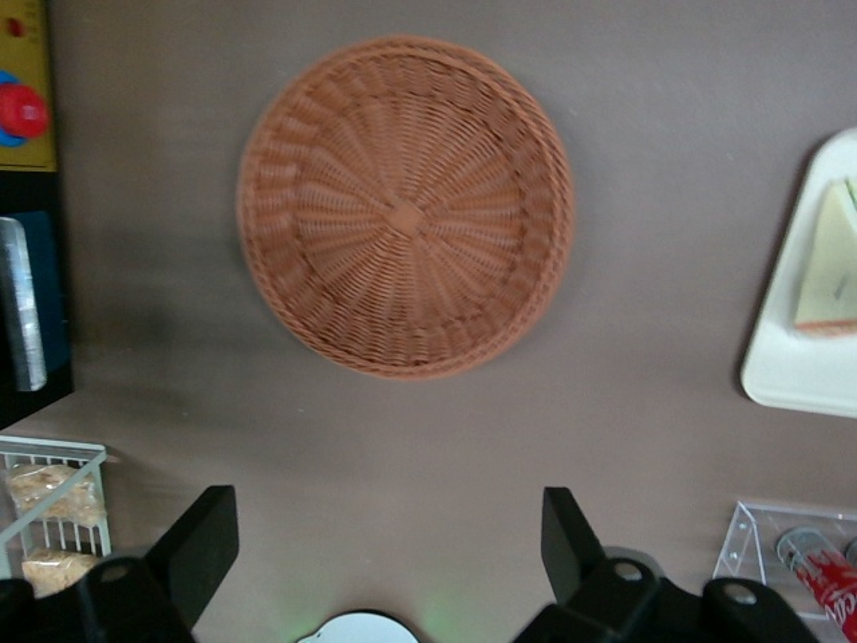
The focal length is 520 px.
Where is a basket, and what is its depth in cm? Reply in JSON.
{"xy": [406, 208], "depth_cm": 48.6}
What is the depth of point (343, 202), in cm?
48.8
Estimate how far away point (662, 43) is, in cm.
44.2
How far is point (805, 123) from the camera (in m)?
0.455
